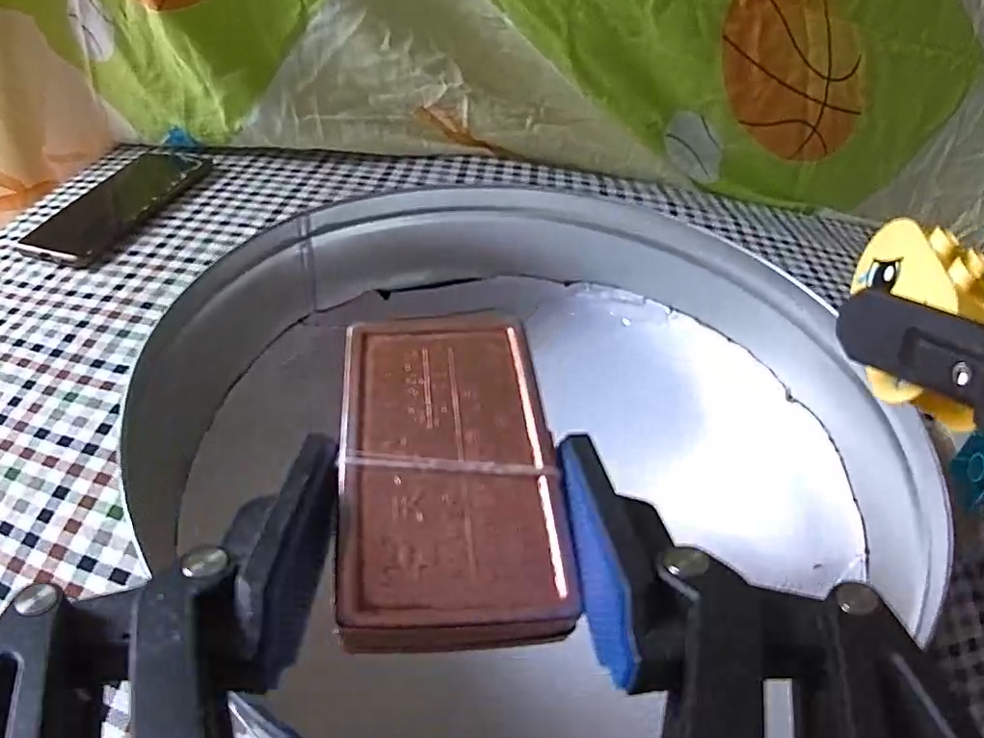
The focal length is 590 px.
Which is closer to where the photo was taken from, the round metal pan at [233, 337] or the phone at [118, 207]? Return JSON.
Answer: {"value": "round metal pan"}
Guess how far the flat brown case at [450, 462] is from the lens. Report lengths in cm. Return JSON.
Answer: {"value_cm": 10.9}
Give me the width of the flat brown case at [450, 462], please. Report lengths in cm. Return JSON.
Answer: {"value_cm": 4.1}
